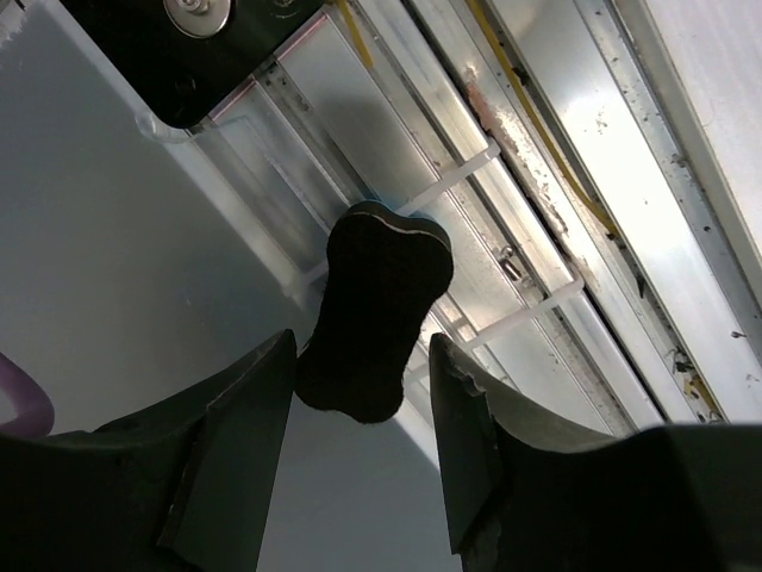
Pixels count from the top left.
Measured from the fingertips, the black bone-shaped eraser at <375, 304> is 0.015 metres away.
